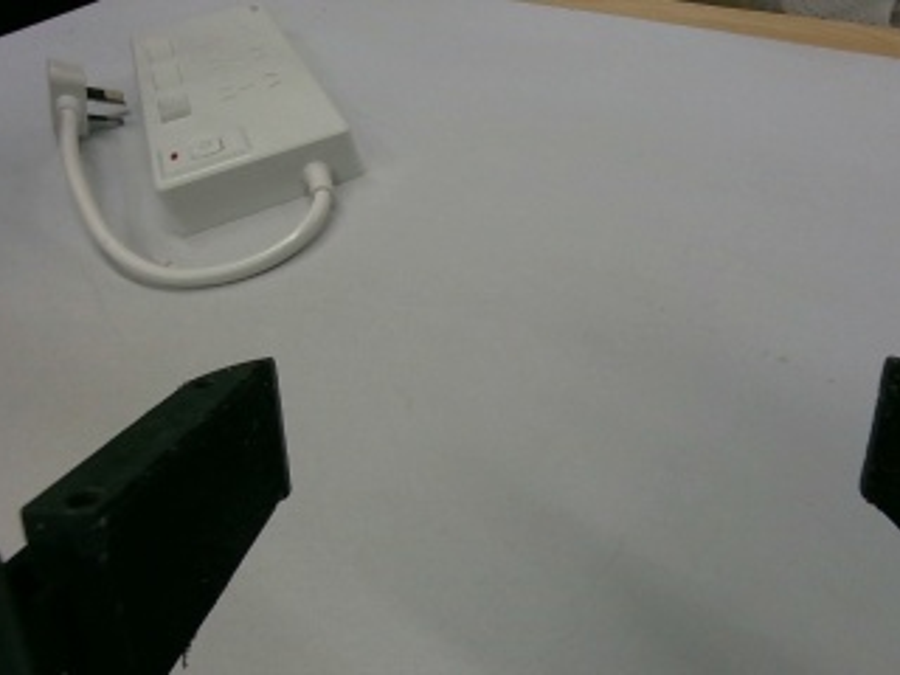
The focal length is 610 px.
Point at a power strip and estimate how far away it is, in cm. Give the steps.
Location: (243, 116)
Edges: (146, 140), (317, 83)
Span in pixels = √((317 - 146)² + (140 - 83)²) = 180 px
Real span ≈ 8.3 cm
Depth = focal length × real span / span in pixels = 610 × 8.3 / 180 = 28.1 cm
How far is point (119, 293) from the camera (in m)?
0.243
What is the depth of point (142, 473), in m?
0.064
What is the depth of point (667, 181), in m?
0.260
